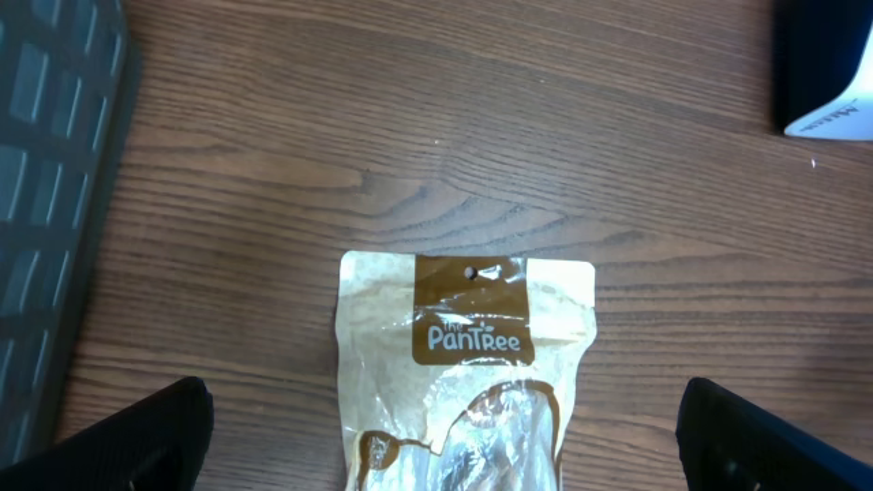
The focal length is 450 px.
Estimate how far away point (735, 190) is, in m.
0.304
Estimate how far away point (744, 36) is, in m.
0.311
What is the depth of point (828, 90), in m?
0.269
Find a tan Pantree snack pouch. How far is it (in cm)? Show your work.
Pixel: (465, 329)
Edge pixels: (338, 371), (576, 371)
Size in the image = 576 − 338 = 238 px
True size ≈ 14.1 cm
Distance from the camera = focal length × true size / size in the image = 450 × 14.1 / 238 = 26.7 cm
